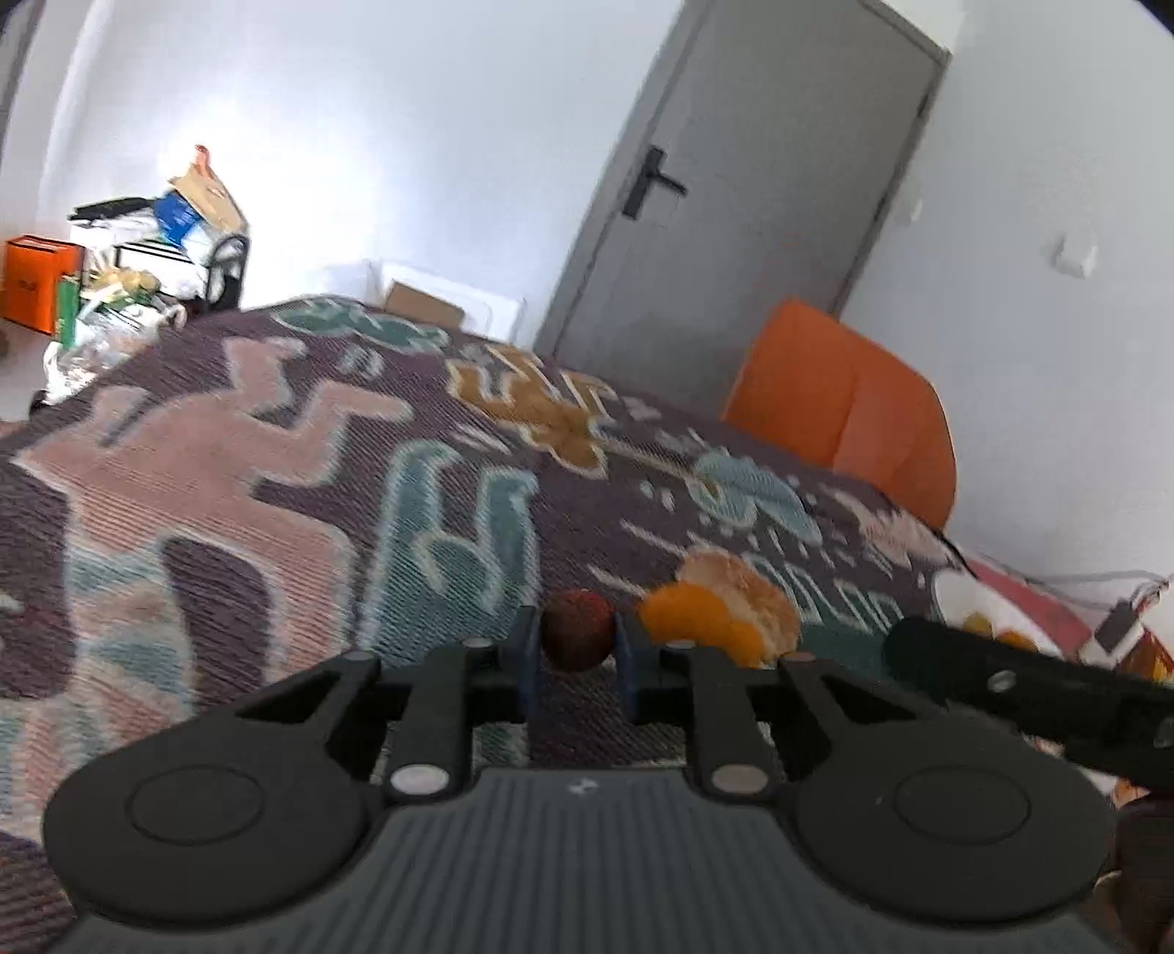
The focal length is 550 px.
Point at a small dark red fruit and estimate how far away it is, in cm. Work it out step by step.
Position in the image: (578, 630)
Endpoints: (578, 588), (578, 672)
Apparent span = 672 − 588 = 84 px
Physical span ≈ 2.2 cm
Distance = focal length × physical span ÷ apparent span = 550 × 2.2 ÷ 84 = 14.4 cm
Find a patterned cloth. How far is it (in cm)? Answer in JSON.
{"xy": [221, 478], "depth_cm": 18.3}
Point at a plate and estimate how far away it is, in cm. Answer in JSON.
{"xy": [962, 595], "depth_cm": 31.9}
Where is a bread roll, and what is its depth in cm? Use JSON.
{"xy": [749, 588], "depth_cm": 24.7}
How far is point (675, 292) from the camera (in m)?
1.585
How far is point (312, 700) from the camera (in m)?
0.081
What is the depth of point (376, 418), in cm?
27.2
